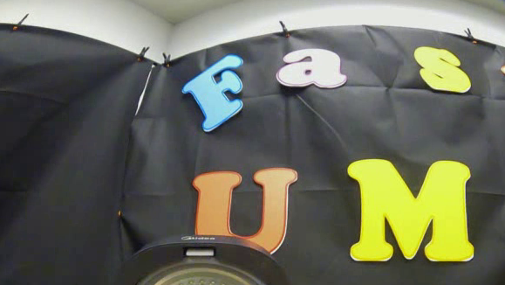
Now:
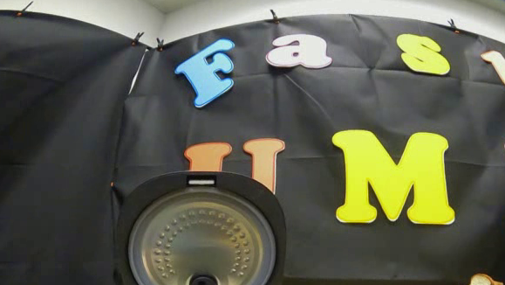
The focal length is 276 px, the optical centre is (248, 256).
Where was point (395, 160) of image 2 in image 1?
[414, 192]
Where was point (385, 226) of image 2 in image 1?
[400, 265]
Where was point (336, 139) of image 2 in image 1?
[351, 170]
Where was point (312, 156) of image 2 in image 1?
[326, 188]
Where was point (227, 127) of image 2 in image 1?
[237, 154]
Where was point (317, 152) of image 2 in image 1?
[332, 184]
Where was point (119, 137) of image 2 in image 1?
[126, 162]
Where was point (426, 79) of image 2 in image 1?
[447, 98]
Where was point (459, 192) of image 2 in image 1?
[479, 226]
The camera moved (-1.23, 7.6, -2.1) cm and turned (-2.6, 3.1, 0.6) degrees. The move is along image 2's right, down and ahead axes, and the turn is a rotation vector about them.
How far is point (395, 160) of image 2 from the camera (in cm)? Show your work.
Same point in image 1: (414, 192)
Lens distortion: too large to triangulate
Estimated depth ≈ 61.8 cm
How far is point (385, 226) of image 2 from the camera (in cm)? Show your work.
Same point in image 1: (400, 265)
Lens distortion: too large to triangulate
Estimated depth ≈ 64.7 cm
